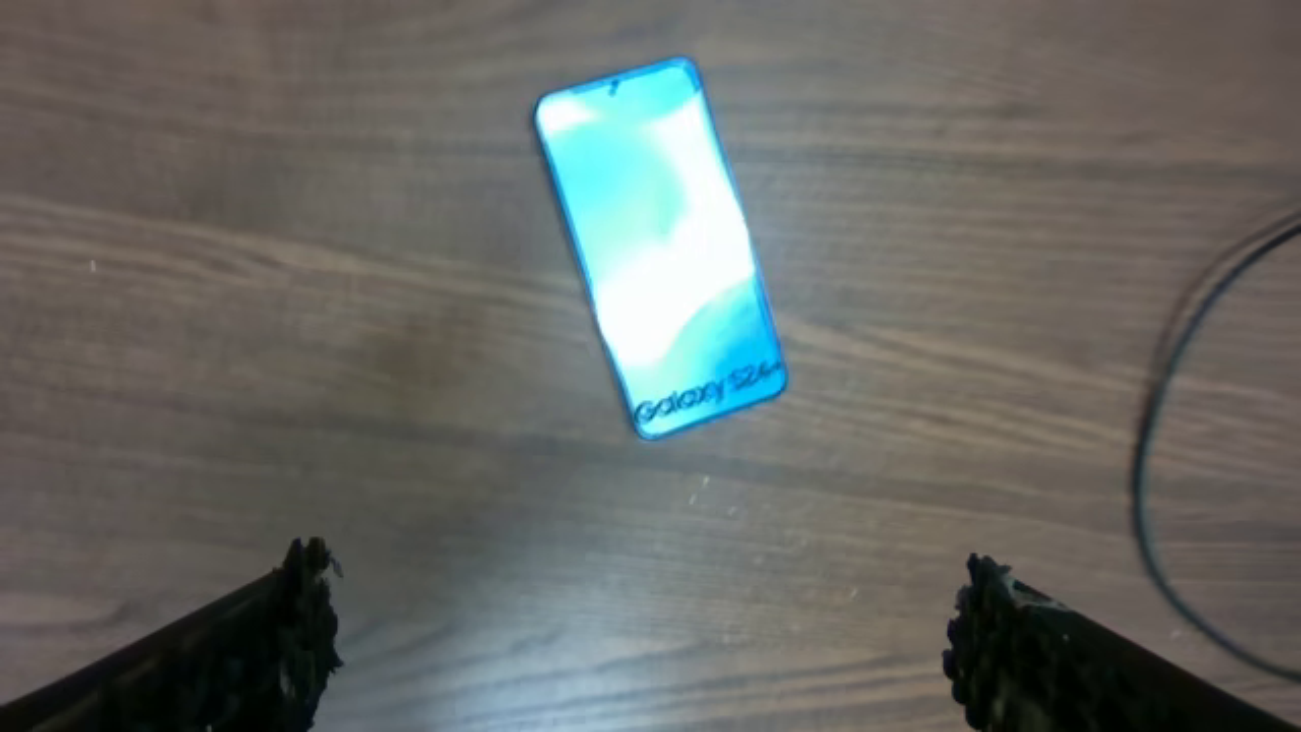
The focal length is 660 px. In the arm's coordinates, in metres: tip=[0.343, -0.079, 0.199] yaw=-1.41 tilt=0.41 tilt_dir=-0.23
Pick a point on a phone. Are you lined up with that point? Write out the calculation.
Phone: pixel (625, 125)
Spot straight below the gripper: (572, 406)
Gap right in the image ≈ 0.022 m
Gap up in the image ≈ 0.123 m
Image right, in the arm's axes = (cos(yaw), sin(yaw)) = (cos(-1.41), sin(-1.41)) = (0.160, -0.987)
Image up, in the arm's axes = (-sin(yaw), cos(yaw)) = (0.987, 0.160)
Move = gap right × image right + gap up × image up = 0.022 × (0.160, -0.987) + 0.123 × (0.987, 0.160) = (0.125, -0.002) m
Goal = tip + move = (0.343, -0.079) + (0.125, -0.002) = (0.468, -0.081) m
Distance to move = √(0.125² + (-0.002)²) = 0.125 m
Lined up (within 0.02 m)? 0.125 ≥ 0.02, so no
